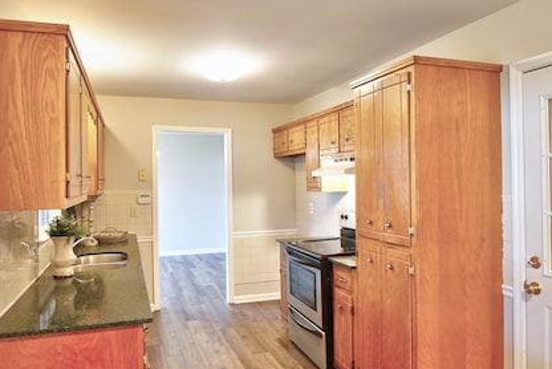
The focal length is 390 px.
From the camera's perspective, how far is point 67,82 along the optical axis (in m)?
1.69

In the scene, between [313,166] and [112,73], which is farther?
[313,166]

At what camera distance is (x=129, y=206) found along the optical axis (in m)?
4.49

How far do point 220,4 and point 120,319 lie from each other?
1720 mm

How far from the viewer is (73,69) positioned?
1.88 meters

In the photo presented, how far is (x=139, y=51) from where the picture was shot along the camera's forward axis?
287 cm

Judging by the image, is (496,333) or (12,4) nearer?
(12,4)

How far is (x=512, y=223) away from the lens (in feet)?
7.80

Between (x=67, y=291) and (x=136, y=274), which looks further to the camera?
(x=136, y=274)

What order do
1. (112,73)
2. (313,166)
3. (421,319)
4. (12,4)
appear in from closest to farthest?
(12,4)
(421,319)
(112,73)
(313,166)

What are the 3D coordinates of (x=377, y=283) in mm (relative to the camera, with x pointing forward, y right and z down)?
(2539, 632, 619)

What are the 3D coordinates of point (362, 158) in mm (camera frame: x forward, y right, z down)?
(2652, 572, -176)

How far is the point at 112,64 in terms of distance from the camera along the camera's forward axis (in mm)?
3185

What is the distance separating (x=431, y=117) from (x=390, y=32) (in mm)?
810

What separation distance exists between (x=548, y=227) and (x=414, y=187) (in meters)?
0.75

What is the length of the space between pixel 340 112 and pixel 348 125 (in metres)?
0.18

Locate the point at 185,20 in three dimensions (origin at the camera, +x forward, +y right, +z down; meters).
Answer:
(2.36, -0.57, -1.01)

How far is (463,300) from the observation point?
233 centimetres

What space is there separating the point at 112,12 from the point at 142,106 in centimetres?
241

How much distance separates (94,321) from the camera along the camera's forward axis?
66.7 inches

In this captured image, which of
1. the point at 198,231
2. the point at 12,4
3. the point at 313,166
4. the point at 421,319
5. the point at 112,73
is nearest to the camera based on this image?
the point at 12,4

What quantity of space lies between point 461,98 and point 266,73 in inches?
72.0

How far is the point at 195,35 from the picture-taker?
2607 millimetres
